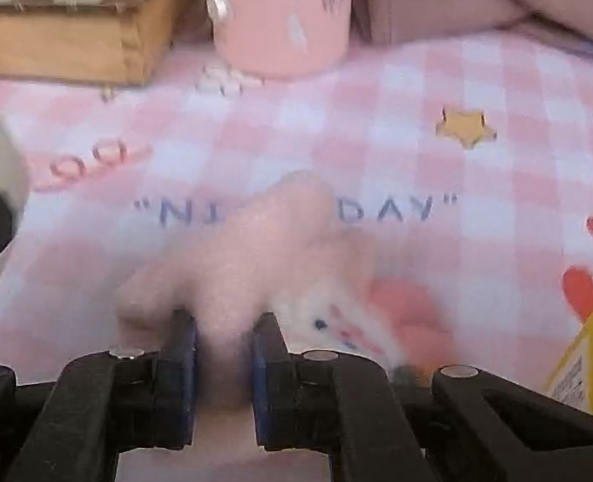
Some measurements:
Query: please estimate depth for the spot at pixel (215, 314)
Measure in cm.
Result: 13.1 cm
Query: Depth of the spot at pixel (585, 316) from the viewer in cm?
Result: 26.2 cm
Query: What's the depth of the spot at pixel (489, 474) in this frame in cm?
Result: 6.8 cm
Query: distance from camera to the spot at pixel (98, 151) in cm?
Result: 31.6 cm
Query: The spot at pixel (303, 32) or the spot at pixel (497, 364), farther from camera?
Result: the spot at pixel (303, 32)
